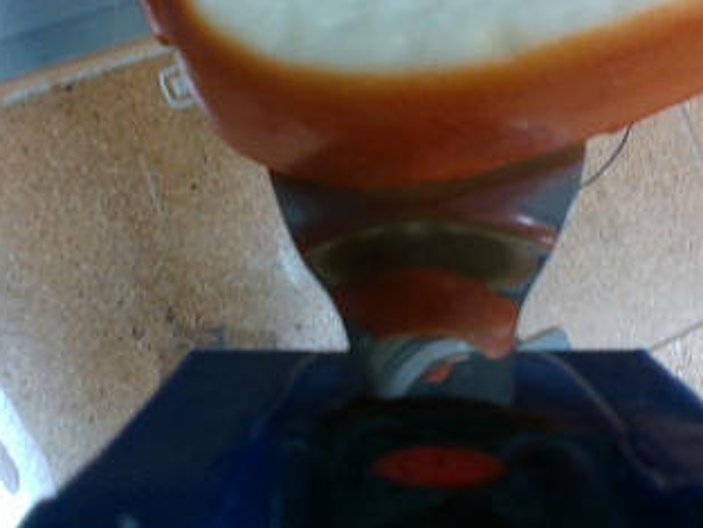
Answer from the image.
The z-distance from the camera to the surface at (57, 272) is 0.254 meters.
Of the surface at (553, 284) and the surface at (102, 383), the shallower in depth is the surface at (102, 383).
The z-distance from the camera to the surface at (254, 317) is 0.268 meters.
